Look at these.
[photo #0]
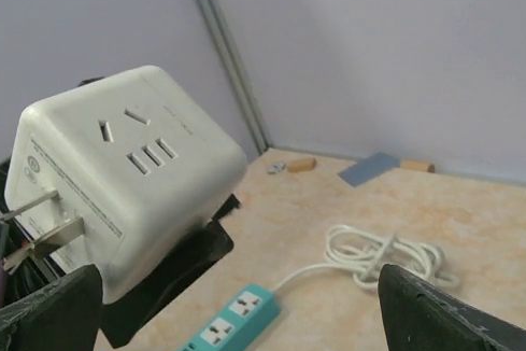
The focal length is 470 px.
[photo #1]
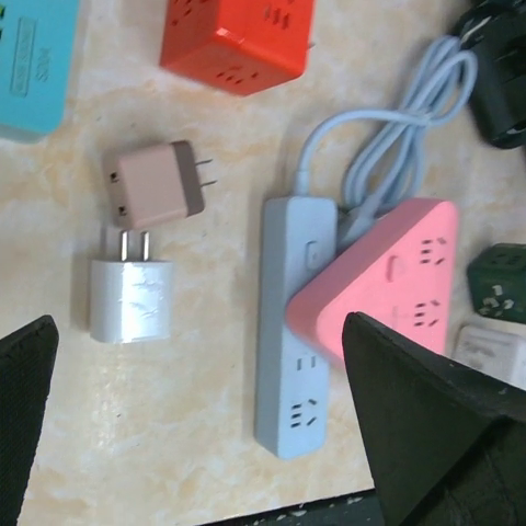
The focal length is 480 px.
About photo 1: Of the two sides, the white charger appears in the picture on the left.
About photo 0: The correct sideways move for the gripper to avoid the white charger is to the right.
